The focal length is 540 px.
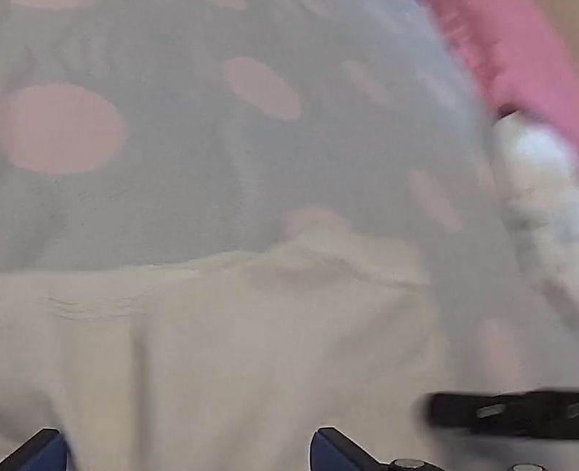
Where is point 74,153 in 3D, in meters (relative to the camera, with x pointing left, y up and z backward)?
(0.106, 0.043, -0.255)

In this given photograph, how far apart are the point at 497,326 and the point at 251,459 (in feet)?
0.89

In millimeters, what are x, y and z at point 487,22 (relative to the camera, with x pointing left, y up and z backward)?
(-400, 421, -960)

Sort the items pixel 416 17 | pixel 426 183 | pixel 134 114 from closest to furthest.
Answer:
pixel 134 114
pixel 426 183
pixel 416 17

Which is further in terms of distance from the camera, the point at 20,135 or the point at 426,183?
the point at 426,183

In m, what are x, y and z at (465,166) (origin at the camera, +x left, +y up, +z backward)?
(-0.196, 0.079, -0.575)

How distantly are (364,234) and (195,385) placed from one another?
17.9 cm

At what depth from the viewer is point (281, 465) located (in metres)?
0.22

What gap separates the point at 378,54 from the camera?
2.077 feet

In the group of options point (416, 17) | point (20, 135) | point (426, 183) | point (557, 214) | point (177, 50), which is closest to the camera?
point (20, 135)

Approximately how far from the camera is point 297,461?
0.733ft

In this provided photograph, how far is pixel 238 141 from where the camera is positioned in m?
0.34

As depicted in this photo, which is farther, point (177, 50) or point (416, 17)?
point (416, 17)

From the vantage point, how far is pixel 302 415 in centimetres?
23.7

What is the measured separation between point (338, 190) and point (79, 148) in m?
0.18

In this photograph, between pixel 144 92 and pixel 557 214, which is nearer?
pixel 144 92

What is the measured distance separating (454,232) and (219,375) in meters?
0.29

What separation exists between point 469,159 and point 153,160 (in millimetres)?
426

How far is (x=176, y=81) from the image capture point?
0.34 meters

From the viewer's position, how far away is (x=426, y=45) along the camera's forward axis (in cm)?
82.3

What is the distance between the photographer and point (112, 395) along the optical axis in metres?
0.19

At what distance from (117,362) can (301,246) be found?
13.4 centimetres

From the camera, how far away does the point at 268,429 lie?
22.3cm
